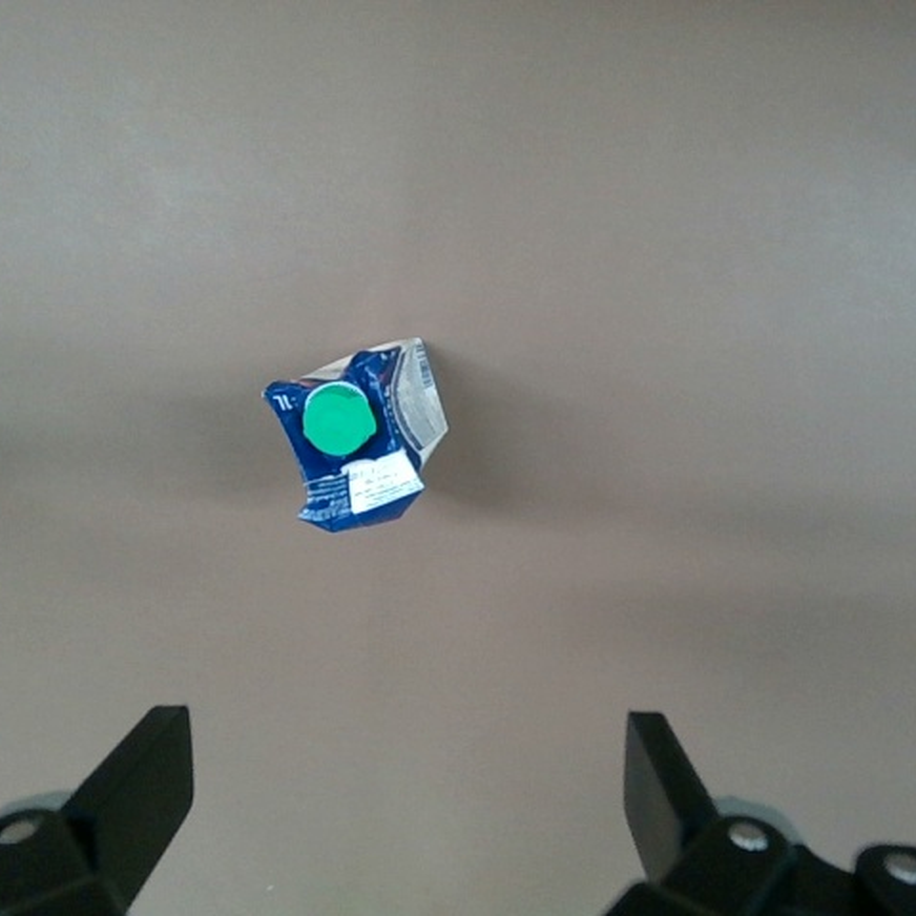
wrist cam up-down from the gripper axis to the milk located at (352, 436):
Up: 50 millimetres.
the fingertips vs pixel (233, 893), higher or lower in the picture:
Higher.
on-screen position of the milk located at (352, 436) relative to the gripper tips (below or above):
Above.
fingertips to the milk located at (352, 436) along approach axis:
187 millimetres.
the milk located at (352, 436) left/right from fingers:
Left: 40 millimetres.
